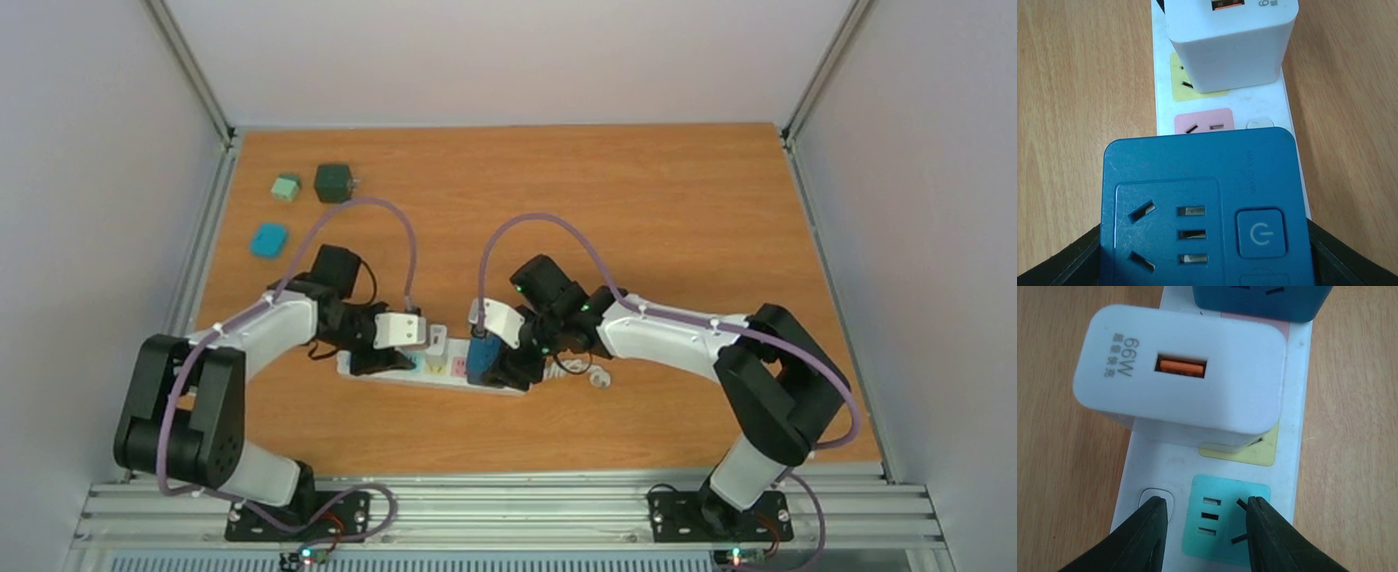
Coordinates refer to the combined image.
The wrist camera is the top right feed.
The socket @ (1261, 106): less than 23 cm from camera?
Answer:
Yes.
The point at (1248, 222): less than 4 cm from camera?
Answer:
No.
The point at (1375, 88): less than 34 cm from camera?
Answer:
Yes.
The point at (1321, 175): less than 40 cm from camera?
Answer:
Yes.
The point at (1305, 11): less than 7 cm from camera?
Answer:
No.
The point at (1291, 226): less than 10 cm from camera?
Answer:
Yes.
